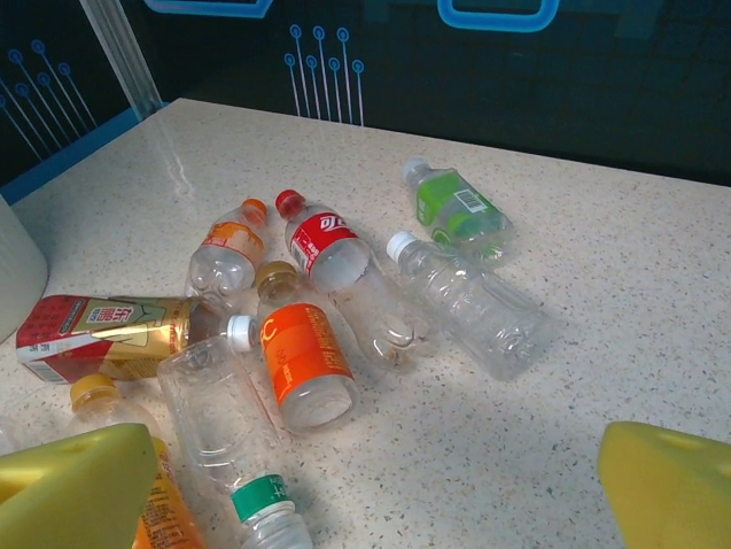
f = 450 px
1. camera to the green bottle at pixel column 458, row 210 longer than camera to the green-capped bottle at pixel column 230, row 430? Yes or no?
Yes.
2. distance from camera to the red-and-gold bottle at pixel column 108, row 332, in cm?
It's roughly 34.5 centimeters from the lens.
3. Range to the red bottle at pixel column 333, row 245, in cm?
Maybe 39.7 centimeters.
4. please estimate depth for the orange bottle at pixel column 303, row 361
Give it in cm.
The depth is 31.5 centimeters.
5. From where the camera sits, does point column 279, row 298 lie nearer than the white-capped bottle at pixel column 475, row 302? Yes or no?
No.
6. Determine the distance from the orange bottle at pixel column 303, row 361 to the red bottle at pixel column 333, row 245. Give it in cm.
Close to 12.0 centimeters.
